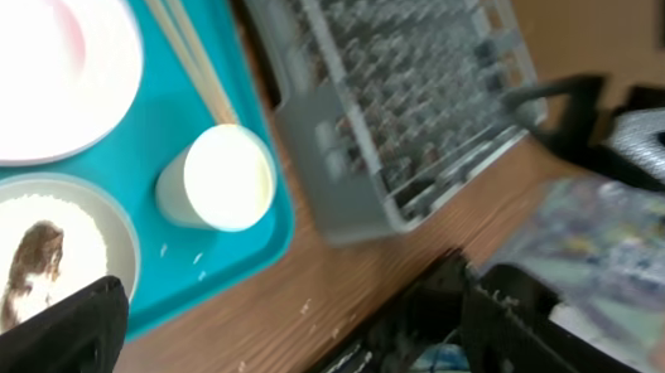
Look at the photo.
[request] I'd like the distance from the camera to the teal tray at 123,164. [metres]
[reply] Maybe 0.342m.
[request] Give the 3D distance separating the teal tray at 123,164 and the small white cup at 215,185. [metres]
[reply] About 0.095m apart.
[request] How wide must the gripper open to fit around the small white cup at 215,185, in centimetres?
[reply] 9.0cm or so.
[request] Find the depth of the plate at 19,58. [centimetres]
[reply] Maybe 30.8cm.
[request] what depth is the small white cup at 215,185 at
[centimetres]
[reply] Somewhere near 30.3cm.
